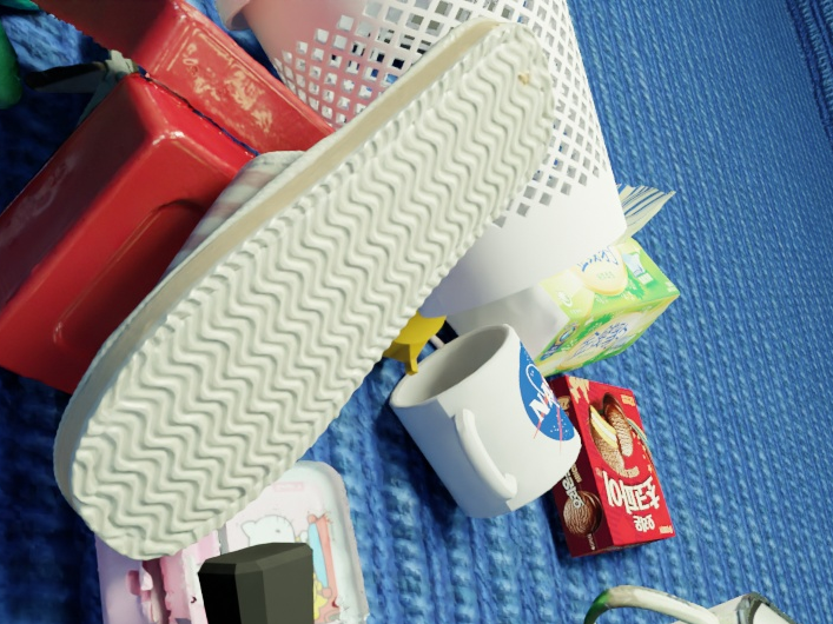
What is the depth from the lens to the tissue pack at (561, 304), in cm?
79.2
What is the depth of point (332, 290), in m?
0.406
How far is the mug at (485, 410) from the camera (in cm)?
68.1
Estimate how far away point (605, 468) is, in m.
0.860
